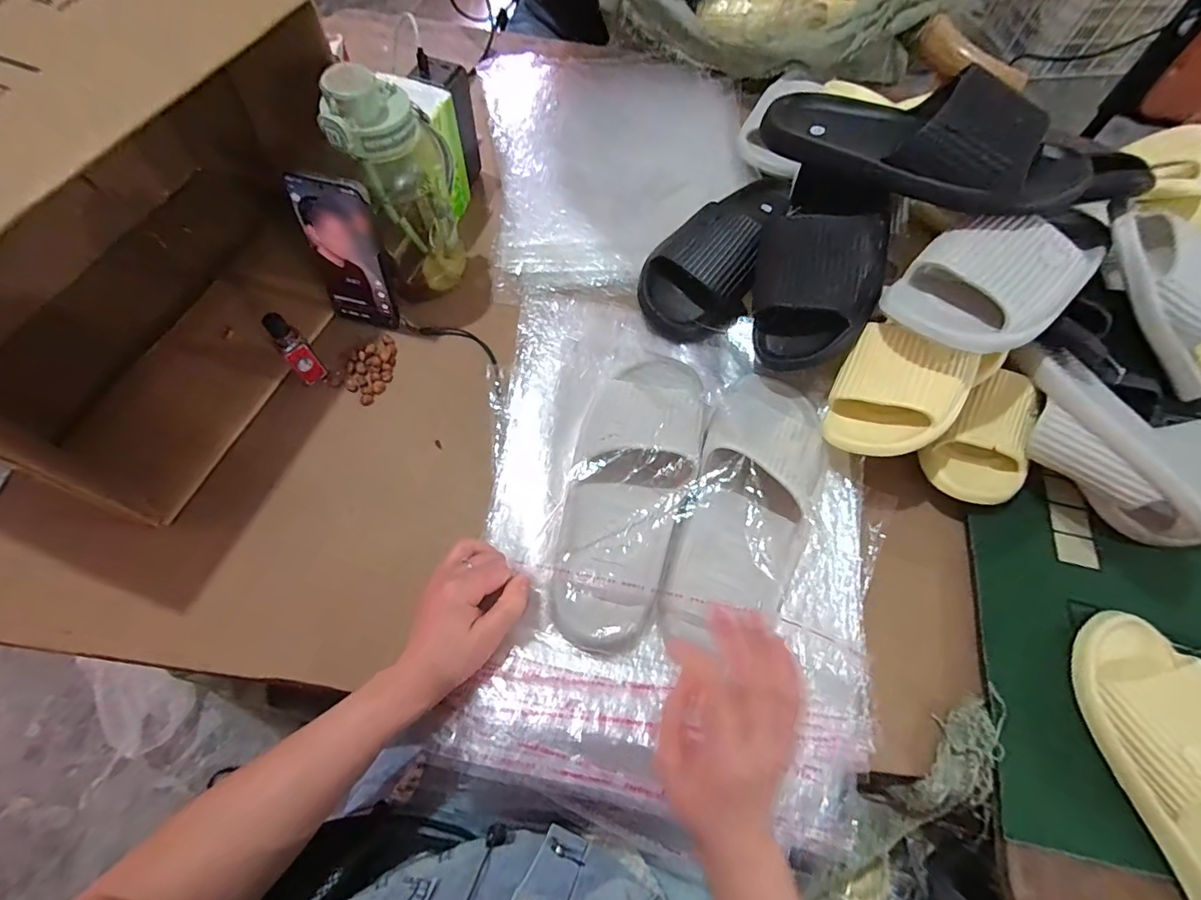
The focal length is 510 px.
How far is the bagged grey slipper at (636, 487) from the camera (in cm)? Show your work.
Opposite edges: (662, 357), (587, 651)
Physical span across the line of sight ≈ 26.8 cm
Apparent span = √((662 − 587)² + (651 − 357)²) = 303 px
Depth = focal length × physical span ÷ apparent span = 510 × 26.8 ÷ 303 = 45.1 cm
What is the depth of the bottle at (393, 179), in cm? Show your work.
Opposite edges: (338, 62), (454, 287)
Physical span across the line of sight ≈ 24.7 cm
Apparent span = √((454 − 338)² + (287 − 62)²) = 253 px
Depth = focal length × physical span ÷ apparent span = 510 × 24.7 ÷ 253 = 49.8 cm
